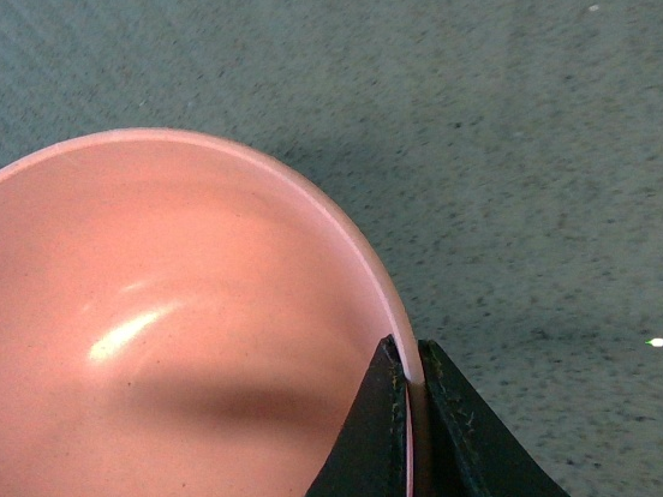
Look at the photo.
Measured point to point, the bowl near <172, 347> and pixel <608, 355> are 0.157 m apart.
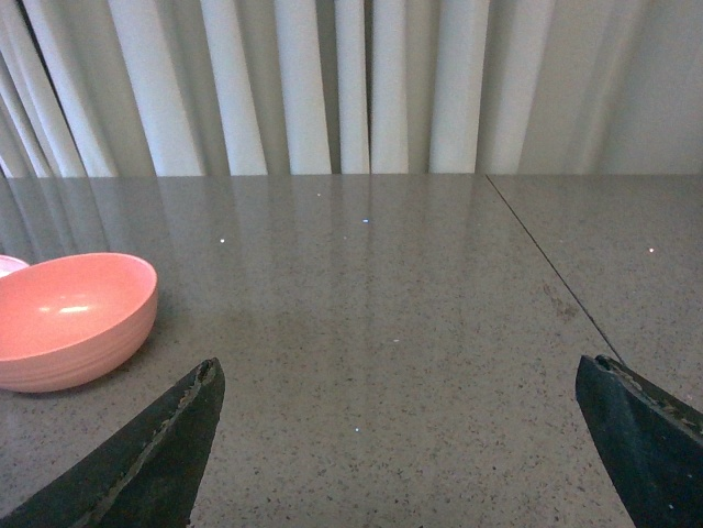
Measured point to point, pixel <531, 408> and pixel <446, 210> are 0.336 m apart.
